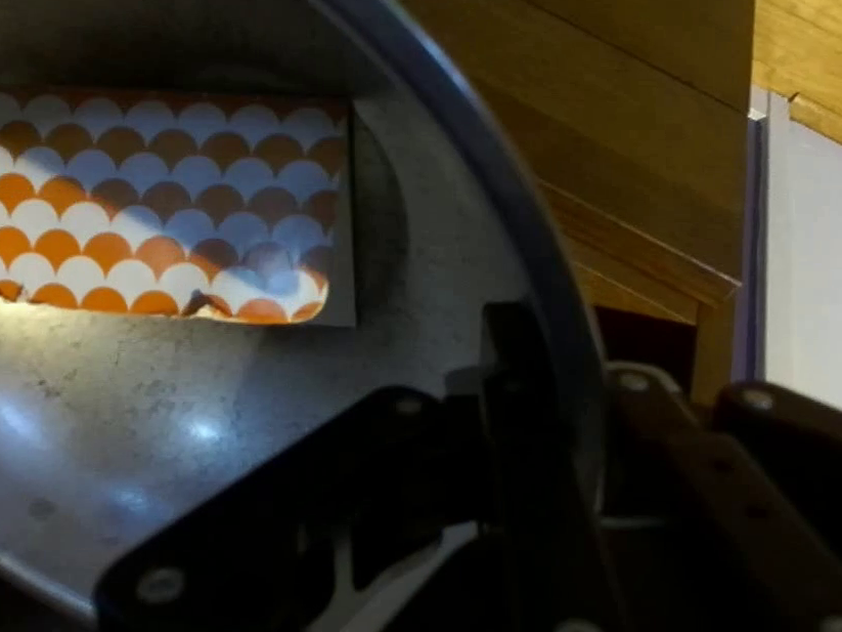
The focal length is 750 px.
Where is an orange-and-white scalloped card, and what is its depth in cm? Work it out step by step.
Pixel: (153, 195)
Edge pixels: (151, 313), (163, 92)
Span in pixels = sqrt((163 - 151)^2 + (313 - 92)^2) = 221 px
Physical span ≈ 4.9 cm
Depth = focal length * physical span / span in pixels = 750 * 4.9 / 221 = 16.6 cm
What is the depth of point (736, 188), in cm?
31.7
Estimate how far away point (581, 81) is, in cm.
33.2
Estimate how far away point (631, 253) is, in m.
0.281
